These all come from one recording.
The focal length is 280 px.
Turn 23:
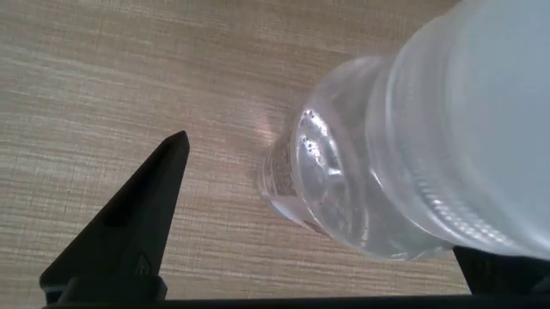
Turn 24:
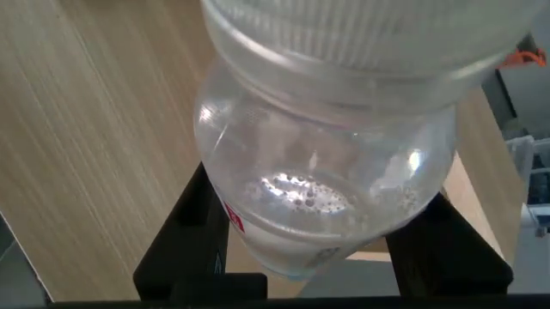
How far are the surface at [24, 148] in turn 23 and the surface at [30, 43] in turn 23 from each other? 8.3 cm
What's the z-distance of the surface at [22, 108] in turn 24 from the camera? 28.6 cm
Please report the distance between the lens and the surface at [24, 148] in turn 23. 20.3 cm
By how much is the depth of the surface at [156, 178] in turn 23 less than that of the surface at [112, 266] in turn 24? 21.2 cm
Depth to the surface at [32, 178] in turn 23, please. 20.1 cm
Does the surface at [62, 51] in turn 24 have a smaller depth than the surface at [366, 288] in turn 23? No
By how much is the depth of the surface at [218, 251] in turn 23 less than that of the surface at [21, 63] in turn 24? 8.1 cm
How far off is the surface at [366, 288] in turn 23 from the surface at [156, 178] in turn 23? 20.2 cm
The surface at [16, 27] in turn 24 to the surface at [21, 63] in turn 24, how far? 4.1 cm
